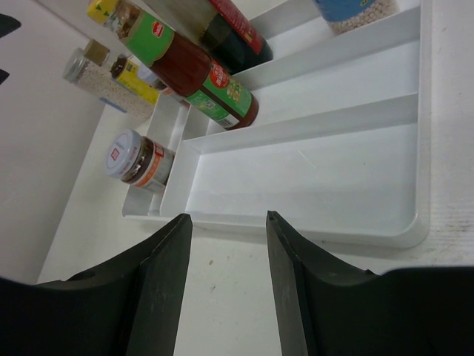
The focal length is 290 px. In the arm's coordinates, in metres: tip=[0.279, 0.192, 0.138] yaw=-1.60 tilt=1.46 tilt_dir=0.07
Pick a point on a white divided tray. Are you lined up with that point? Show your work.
White divided tray: at (333, 155)
Spot straight below the gripper: (332, 264)
Gap right in the image ≈ 0.020 m
Gap up in the image ≈ 0.093 m
Image right, in the arm's axes = (cos(yaw), sin(yaw)) = (cos(-1.60), sin(-1.60)) = (-0.029, -1.000)
Image up, in the arm's axes = (-sin(yaw), cos(yaw)) = (1.000, -0.029)
Move = gap right × image right + gap up × image up = 0.020 × (-0.029, -1.000) + 0.093 × (1.000, -0.029) = (0.092, -0.023) m
Goal = tip + move = (0.279, 0.192) + (0.092, -0.023) = (0.371, 0.169) m
Length of the move = √(0.092² + (-0.023)²) = 0.095 m
Lined up (within 0.02 m)? 0.095 ≥ 0.02, so no
